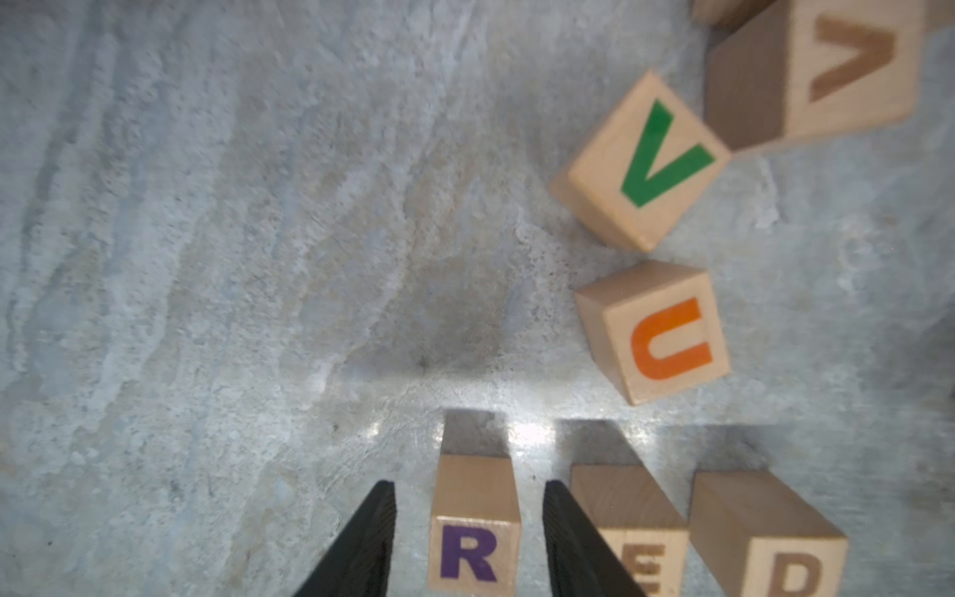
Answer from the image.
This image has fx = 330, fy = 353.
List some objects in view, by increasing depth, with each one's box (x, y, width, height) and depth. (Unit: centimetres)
wooden letter block: [705, 0, 220, 153], 7.8 cm
wooden letter block: [549, 71, 181, 181], 8.4 cm
wooden letter block: [576, 261, 154, 144], 9.2 cm
wooden letter block: [689, 471, 159, 126], 10.8 cm
wooden letter block: [428, 455, 93, 141], 10.8 cm
wooden letter block: [571, 465, 118, 132], 11.2 cm

